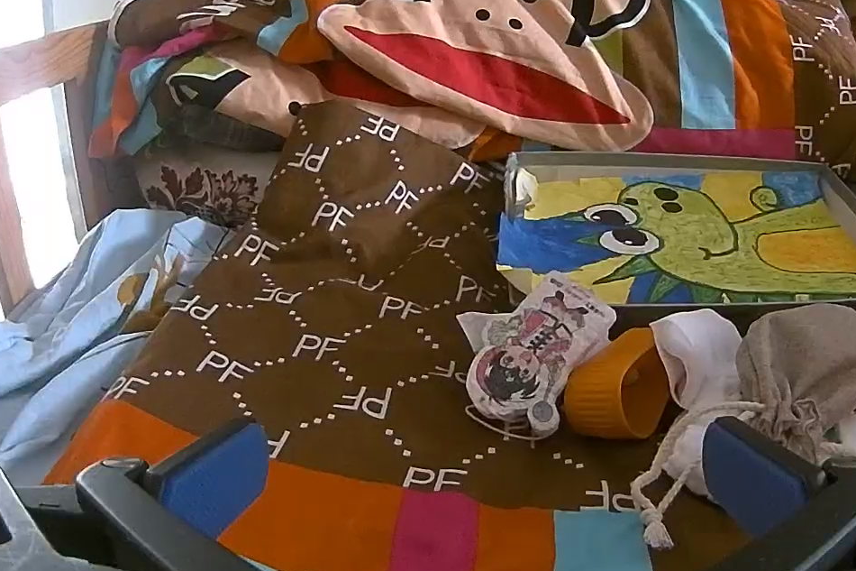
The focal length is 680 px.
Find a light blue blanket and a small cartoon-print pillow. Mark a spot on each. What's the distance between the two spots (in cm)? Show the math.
Light blue blanket: at (11, 358), depth ≈ 42.3 cm
Small cartoon-print pillow: at (537, 358), depth ≈ 40.5 cm
Difference across the image ≈ 39.9 cm
Depth difference = 42.3 - 40.5 = 1.8 cm
Total distance = sqrt(difference across the image^2 + depth difference^2) = sqrt(39.9^2 + 1.8^2) = 39.9 cm
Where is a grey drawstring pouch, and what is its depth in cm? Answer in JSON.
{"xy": [811, 374], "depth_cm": 34.7}
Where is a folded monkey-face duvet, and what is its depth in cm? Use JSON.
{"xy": [504, 44], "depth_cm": 68.8}
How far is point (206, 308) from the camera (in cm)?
47.7
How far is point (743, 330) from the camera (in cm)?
48.2
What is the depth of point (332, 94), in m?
0.72
